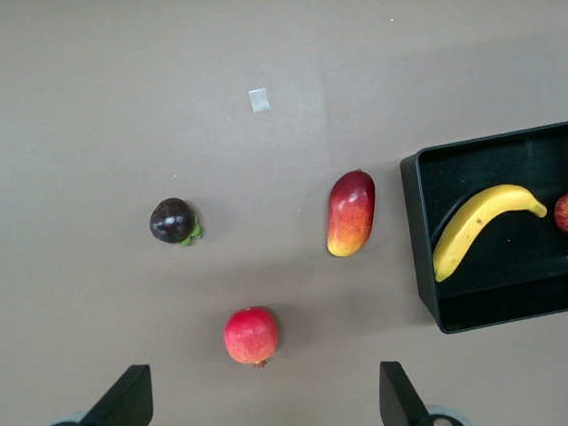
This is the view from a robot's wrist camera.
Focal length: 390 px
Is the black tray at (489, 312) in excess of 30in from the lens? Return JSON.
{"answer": false}
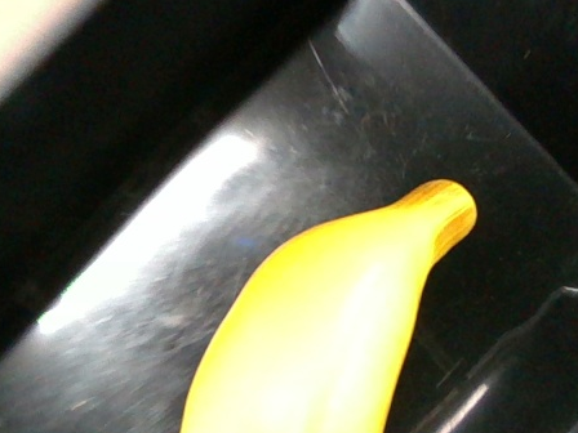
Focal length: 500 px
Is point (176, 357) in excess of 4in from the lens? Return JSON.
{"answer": true}
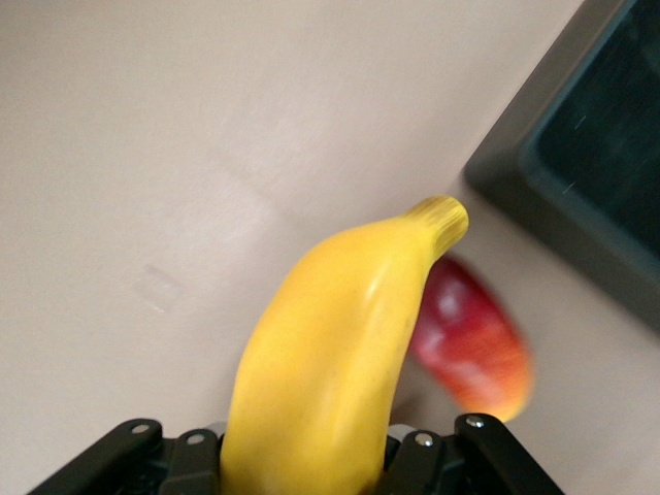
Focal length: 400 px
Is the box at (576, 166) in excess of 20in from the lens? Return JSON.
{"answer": false}
